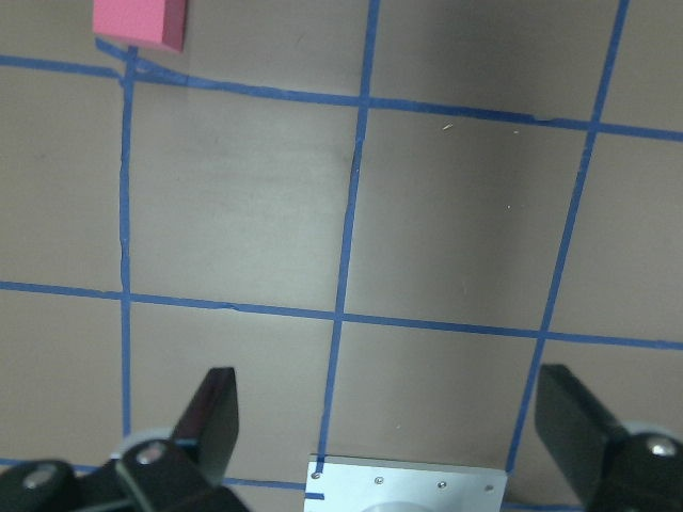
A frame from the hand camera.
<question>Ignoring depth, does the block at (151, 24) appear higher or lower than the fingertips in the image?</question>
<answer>Higher.</answer>
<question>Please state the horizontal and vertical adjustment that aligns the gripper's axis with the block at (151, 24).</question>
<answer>18.8 centimetres to the left, 17.6 centimetres up.</answer>
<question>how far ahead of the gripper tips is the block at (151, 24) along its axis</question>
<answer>30.2 centimetres.</answer>
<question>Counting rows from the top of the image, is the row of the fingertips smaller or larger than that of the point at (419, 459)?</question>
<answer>Smaller.</answer>
